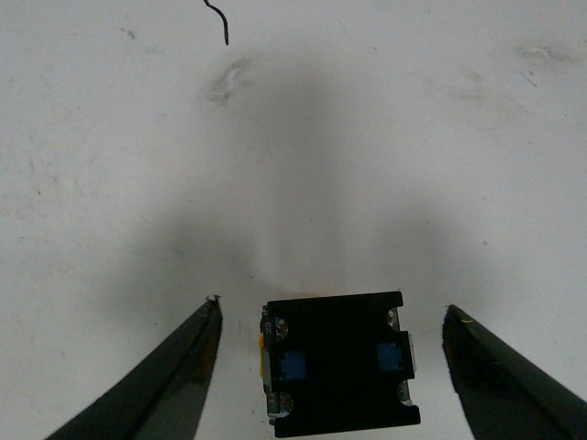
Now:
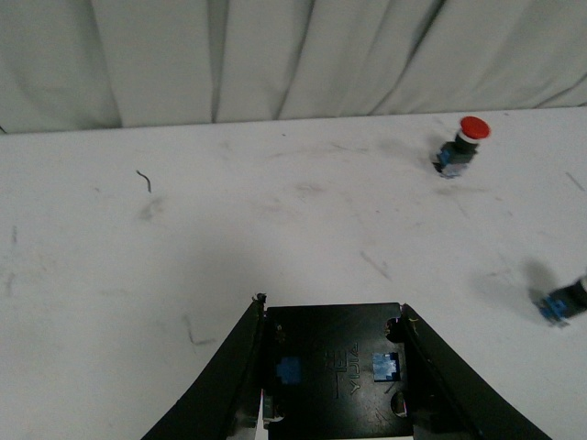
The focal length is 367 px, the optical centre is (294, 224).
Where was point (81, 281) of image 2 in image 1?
[98, 223]
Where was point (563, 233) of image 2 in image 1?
out of view
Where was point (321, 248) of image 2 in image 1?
[566, 193]
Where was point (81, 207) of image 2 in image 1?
[102, 69]
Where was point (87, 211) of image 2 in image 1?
[113, 78]
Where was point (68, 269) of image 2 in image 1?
[77, 194]
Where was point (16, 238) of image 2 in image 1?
out of view
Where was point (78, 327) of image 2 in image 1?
[92, 318]
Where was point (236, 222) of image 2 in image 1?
[392, 119]
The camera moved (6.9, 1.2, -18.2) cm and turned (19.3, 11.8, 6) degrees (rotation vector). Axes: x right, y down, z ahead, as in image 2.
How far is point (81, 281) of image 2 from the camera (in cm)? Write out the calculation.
In image 1: (98, 223)
Lens distortion: small
Without the rotation = (98, 223) rotated by (-19.3, -11.8, -6) degrees = (-26, 393)
Shift in y = 393 - 281 = 112 px
Pixels from centre = 393 - 224 = 169 px
Depth = (focal length * move down - pixels from centre * move ahead) / shift = (367 * 1.2 - 169 * (-18.2)) / 112 = (440.4 - (-3075.8)) / 112 = 3516.2 / 112 = 31.4 cm
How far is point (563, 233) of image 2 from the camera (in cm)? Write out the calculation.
In image 1: out of view, so can't triangulate
Depth: about 45.7 cm
